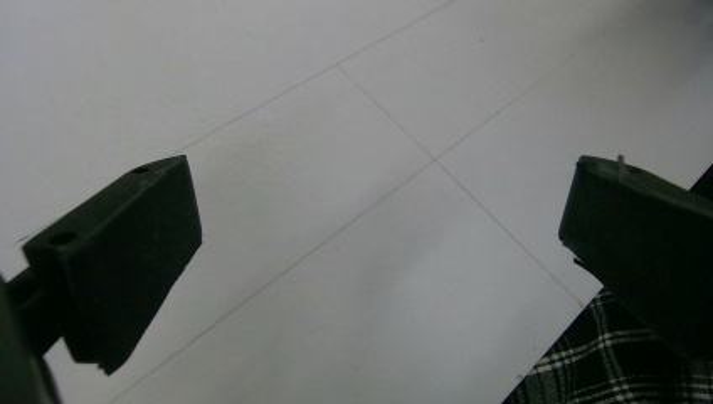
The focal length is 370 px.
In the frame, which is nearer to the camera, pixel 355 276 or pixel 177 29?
pixel 355 276

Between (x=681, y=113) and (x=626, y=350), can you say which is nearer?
(x=626, y=350)

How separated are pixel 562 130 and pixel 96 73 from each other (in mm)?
290

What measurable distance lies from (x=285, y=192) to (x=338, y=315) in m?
0.070

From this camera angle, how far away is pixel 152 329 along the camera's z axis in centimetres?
16.0

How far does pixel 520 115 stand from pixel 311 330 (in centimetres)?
18.0

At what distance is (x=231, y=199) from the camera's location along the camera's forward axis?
0.626 feet

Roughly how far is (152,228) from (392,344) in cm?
12.5

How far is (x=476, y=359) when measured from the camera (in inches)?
6.48

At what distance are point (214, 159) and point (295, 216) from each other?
5.7 centimetres

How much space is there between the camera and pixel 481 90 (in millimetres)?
236

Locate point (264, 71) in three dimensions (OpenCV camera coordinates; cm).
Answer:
(-5.7, -8.3, 23.2)

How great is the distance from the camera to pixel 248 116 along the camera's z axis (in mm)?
215

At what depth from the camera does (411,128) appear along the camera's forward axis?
219mm

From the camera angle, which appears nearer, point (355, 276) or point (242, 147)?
point (355, 276)

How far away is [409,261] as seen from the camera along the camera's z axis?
18.3cm

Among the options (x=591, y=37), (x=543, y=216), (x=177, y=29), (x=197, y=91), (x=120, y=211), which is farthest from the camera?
(x=591, y=37)

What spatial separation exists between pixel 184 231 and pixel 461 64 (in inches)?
8.63

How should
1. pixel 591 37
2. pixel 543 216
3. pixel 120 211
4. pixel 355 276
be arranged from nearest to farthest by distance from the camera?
pixel 120 211 → pixel 355 276 → pixel 543 216 → pixel 591 37

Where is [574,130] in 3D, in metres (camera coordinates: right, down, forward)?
(0.138, -0.044, 0.227)

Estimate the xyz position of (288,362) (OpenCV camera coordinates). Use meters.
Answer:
(-0.029, 0.070, 0.158)

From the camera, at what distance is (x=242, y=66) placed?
0.233m

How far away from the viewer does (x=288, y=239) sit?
18.3 cm
